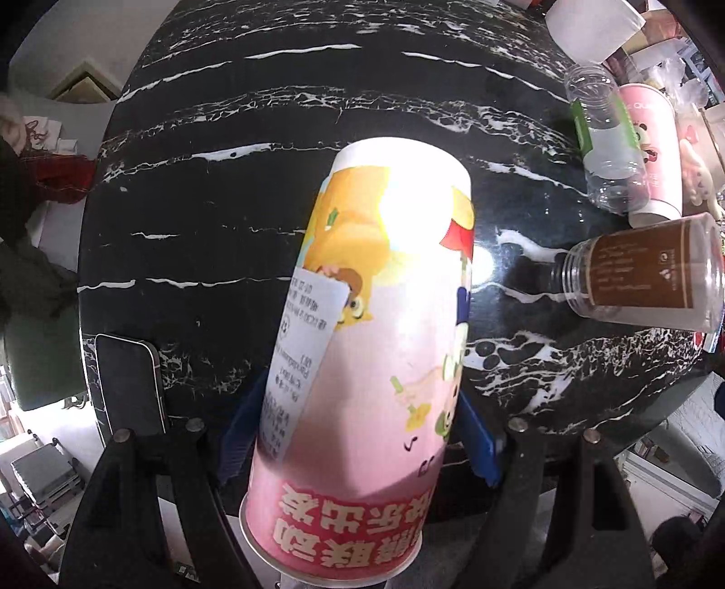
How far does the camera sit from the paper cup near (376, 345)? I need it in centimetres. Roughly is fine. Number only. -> 7
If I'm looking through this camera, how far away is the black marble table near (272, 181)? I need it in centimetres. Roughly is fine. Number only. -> 16
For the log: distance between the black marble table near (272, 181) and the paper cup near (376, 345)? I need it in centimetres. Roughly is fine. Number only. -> 13
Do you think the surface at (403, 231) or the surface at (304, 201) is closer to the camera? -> surface at (403, 231)
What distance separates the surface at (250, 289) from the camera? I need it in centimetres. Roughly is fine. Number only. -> 15
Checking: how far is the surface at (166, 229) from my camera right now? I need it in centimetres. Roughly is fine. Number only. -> 15
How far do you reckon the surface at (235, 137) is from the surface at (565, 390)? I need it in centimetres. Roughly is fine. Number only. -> 30
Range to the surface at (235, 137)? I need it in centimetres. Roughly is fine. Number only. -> 15
